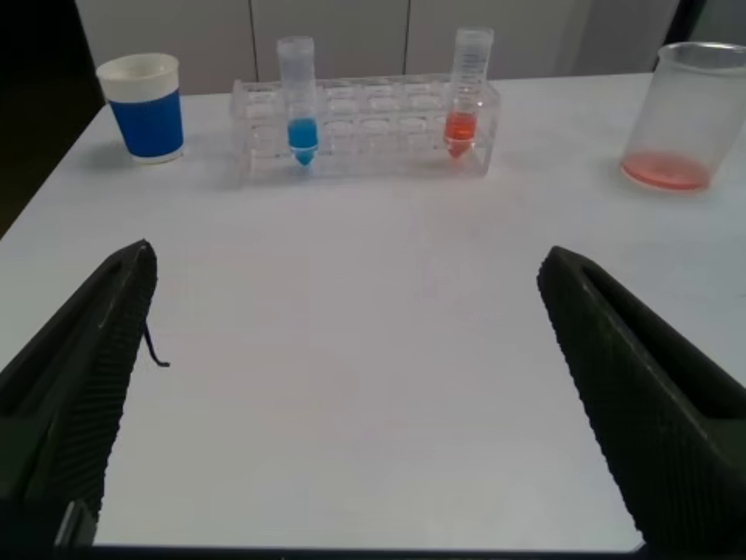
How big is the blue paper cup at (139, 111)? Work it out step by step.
Real size ≈ 10.7 cm
Edge pixels: (136, 55), (143, 162)
Apparent size = √((143 − 136)² + (162 − 55)²) = 107 px
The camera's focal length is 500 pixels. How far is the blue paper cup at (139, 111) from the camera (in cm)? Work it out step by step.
Depth = focal length × real size / apparent size = 500 × 10.7 / 107 = 50.0 cm
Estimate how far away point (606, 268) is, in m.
0.369
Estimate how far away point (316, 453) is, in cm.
26.9
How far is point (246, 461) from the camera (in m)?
0.268
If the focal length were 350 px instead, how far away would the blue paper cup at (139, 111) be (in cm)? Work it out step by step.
Depth = focal length × real size / apparent size = 350 × 10.7 / 107 = 35.0 cm
